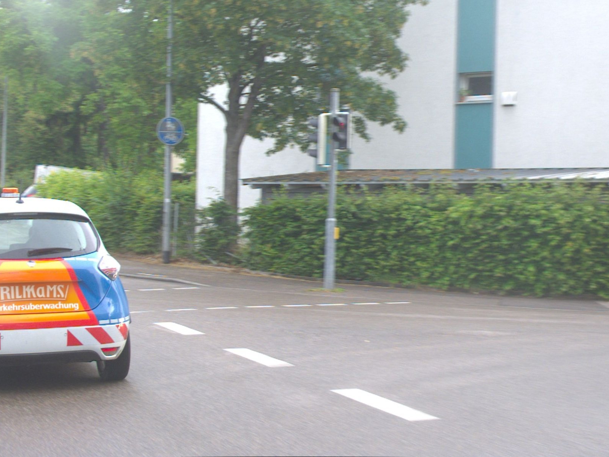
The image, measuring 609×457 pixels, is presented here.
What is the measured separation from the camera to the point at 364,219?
24.5 m

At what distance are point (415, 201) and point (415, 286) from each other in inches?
61.8

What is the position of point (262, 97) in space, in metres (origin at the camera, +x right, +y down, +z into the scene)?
(-0.89, -2.76, 27.75)

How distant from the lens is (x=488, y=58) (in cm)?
3036

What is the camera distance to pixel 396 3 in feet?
89.2

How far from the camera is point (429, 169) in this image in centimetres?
3121

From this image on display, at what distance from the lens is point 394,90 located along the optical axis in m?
31.9

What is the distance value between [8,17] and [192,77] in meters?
27.8

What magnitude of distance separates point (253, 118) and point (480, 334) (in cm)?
1335

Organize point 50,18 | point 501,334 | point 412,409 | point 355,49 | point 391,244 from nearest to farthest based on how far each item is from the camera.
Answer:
1. point 412,409
2. point 501,334
3. point 391,244
4. point 355,49
5. point 50,18

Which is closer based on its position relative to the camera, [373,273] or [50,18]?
[373,273]

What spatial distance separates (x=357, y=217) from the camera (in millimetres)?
24387

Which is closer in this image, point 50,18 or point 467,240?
point 467,240

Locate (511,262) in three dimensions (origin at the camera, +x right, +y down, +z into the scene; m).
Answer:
(3.65, 0.59, 23.05)

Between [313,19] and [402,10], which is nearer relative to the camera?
[313,19]

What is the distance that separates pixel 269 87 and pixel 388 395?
707 inches

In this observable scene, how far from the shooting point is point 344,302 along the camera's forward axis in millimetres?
20850

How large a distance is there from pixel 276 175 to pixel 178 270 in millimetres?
8735

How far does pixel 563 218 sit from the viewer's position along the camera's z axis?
2282cm

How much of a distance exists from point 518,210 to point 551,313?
139 inches

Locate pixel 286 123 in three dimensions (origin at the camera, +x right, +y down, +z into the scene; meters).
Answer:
(-0.39, -2.32, 28.94)

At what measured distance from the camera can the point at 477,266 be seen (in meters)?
23.3

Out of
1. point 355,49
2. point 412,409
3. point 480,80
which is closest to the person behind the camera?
point 412,409
